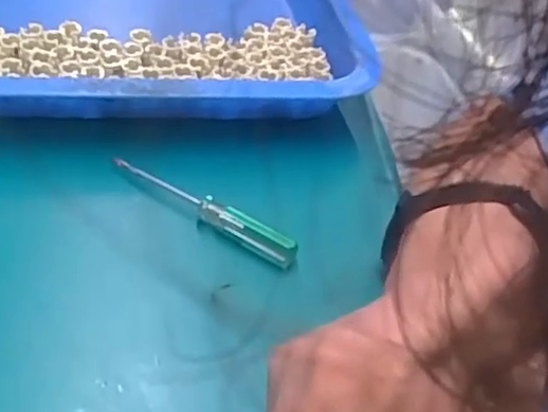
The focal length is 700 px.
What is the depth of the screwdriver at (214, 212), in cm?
37.8
